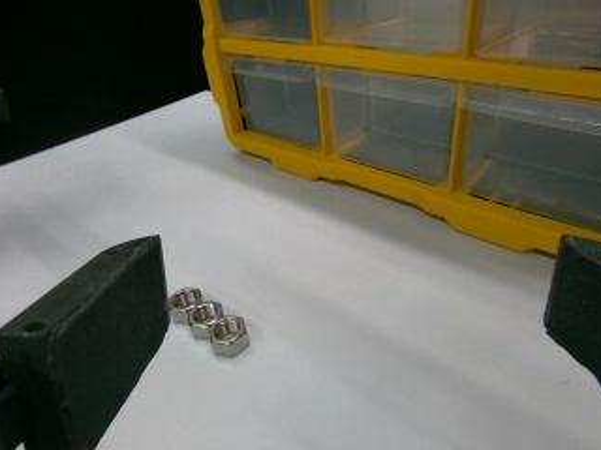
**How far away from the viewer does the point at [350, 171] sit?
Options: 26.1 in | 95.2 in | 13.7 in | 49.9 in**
13.7 in

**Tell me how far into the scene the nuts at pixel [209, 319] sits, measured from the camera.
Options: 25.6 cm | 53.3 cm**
25.6 cm

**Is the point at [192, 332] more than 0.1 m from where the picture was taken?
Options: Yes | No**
Yes

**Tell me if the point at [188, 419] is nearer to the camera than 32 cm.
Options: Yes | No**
Yes

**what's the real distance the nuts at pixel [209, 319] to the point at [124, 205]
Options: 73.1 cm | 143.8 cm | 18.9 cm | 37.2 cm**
18.9 cm

